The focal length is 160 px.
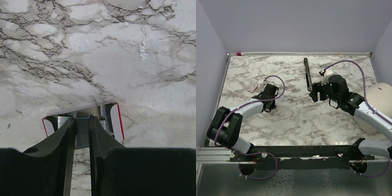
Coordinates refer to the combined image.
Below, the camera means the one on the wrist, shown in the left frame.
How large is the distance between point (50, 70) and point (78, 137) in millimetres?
69

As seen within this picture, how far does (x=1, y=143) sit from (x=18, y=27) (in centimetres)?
11.8

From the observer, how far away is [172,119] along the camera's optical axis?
0.167m

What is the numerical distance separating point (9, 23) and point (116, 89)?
11.4 centimetres

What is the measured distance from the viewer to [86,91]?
15.5 cm

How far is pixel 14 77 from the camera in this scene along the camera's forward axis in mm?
147

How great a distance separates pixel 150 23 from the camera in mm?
144

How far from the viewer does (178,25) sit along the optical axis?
0.146 m

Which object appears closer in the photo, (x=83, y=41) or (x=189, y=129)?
(x=83, y=41)

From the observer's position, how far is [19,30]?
0.138 metres

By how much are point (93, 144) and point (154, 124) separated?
103 millimetres

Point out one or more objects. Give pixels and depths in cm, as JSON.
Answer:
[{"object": "red-and-white stapler", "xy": [116, 119], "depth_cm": 15.4}]

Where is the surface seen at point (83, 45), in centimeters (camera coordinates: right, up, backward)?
(-1.4, 4.7, -14.5)

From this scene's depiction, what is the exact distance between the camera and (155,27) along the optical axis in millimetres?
145

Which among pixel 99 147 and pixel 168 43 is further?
pixel 168 43

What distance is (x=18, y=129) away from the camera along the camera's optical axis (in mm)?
160

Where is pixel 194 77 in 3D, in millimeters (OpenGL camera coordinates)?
(93, 19, -158)

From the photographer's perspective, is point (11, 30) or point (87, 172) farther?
point (87, 172)
